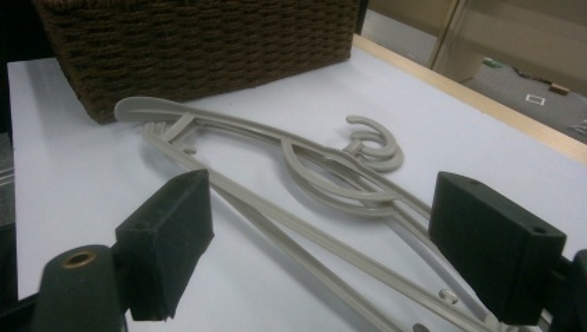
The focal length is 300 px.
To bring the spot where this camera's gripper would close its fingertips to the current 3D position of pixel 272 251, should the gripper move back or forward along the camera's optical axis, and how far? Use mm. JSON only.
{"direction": "forward", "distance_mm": 113}

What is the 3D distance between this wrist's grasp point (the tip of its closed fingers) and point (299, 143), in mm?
177

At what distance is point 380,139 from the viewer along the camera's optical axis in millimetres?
332

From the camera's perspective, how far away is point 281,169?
11.45 inches

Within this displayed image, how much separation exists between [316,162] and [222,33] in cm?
18.5

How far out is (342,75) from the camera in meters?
0.449

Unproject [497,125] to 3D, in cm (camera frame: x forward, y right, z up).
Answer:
(37.8, 25.9, 5.2)

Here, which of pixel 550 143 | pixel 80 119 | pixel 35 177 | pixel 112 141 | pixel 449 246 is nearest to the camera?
pixel 449 246

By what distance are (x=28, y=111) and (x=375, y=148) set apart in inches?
14.90

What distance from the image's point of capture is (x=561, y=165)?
1.071 ft

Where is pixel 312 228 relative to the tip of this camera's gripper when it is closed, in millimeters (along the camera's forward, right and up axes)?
(115, 6, -41)

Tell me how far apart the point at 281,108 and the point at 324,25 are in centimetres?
14.8

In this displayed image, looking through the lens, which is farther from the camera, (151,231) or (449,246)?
(449,246)

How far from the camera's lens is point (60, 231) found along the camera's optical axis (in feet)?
0.738

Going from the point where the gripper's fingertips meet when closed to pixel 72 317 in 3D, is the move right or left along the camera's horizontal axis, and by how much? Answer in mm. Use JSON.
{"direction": "left", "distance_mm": 40}

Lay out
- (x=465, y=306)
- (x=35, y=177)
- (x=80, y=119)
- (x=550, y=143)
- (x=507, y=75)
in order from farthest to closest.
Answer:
(x=507, y=75), (x=550, y=143), (x=80, y=119), (x=35, y=177), (x=465, y=306)

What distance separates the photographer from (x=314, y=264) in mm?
210

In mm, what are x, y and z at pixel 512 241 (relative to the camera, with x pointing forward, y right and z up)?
(69, 51, -18)

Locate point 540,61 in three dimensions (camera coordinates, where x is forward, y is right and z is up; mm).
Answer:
(1303, 1080, 456)

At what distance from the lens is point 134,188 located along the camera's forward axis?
0.261 m

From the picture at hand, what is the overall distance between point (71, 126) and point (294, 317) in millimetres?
300

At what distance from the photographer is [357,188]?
0.269 meters

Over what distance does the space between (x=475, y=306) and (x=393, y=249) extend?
2.48 inches

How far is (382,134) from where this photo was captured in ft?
1.072

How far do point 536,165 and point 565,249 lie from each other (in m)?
0.113

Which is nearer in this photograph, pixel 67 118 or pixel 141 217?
pixel 141 217

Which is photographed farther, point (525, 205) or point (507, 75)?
point (507, 75)
